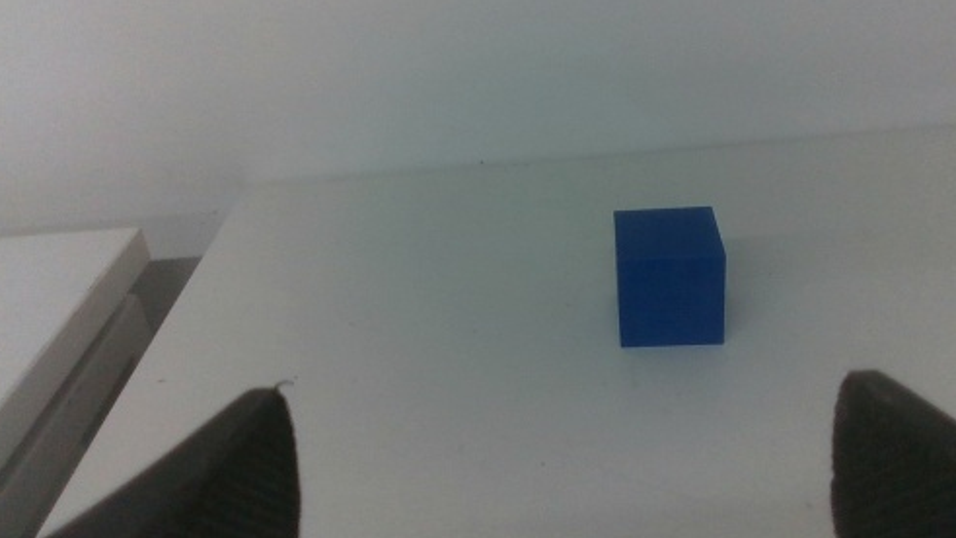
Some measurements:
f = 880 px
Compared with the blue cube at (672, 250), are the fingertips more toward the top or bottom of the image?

bottom

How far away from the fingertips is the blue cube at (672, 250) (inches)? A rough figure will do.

11 inches

